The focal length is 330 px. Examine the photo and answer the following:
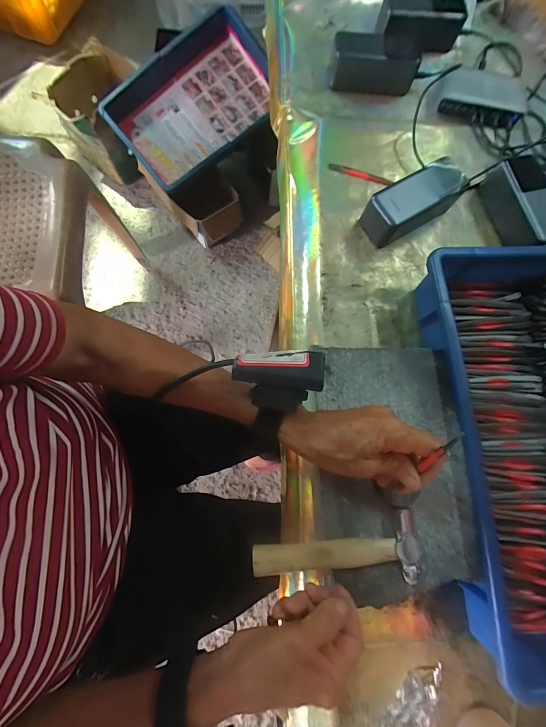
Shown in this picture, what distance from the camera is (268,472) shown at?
893 millimetres

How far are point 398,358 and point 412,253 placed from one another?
0.179 metres

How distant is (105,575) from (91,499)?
0.073 m

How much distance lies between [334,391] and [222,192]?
77.1cm

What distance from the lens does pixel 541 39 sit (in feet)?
1.789

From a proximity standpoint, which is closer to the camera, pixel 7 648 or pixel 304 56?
pixel 7 648

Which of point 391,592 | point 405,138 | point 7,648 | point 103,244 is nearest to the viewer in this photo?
point 7,648

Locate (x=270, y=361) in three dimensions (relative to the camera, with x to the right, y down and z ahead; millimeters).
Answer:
(-2, -2, 247)

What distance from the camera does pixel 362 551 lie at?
0.299m

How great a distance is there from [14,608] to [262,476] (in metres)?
0.710

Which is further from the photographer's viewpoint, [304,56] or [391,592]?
[304,56]

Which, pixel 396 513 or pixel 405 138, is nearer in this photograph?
pixel 396 513

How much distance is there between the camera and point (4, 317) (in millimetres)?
204

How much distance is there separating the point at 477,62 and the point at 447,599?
2.588 feet

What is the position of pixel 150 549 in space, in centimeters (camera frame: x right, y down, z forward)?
(-16.2, 24.6, 42.8)

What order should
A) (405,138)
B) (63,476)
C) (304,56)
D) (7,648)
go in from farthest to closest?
(304,56) → (405,138) → (63,476) → (7,648)

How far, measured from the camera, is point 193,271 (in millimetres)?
1000

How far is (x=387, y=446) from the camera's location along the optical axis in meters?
0.244

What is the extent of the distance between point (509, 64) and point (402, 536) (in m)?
0.751

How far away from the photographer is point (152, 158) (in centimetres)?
87.0

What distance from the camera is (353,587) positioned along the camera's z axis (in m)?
0.303

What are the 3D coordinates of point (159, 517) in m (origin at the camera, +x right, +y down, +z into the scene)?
(-0.157, 0.213, 0.447)

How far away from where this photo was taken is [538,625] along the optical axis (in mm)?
343
